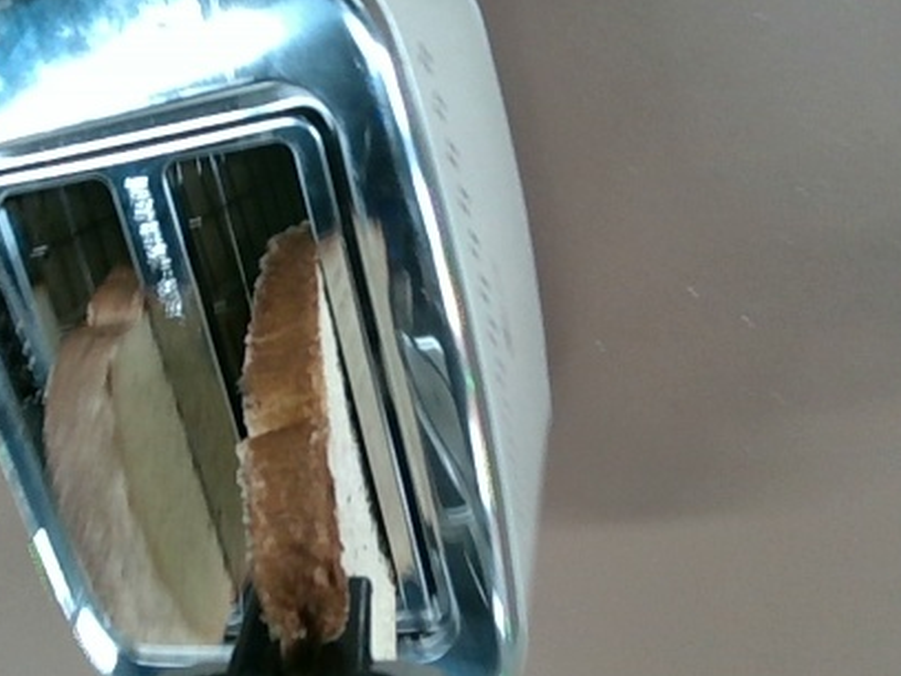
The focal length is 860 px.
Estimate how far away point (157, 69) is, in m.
0.205
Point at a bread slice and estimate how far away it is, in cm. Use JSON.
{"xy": [131, 504], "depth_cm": 20.8}
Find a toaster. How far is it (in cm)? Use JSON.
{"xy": [166, 93], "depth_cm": 20.7}
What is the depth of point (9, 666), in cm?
56.5
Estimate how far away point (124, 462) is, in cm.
20.8
